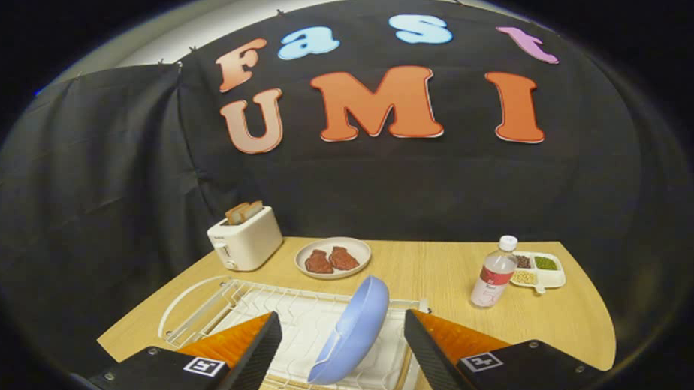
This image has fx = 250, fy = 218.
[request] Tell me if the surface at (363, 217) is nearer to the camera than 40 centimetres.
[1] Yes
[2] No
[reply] [2]
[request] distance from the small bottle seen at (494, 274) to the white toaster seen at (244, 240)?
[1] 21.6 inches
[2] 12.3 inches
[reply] [1]
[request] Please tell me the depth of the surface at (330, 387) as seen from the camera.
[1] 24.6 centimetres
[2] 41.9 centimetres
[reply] [1]
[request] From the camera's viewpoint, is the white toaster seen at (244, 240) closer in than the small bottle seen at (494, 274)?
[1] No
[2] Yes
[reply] [1]
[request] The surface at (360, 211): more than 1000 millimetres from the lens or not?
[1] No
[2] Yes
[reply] [1]
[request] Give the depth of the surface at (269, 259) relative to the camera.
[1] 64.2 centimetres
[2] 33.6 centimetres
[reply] [1]
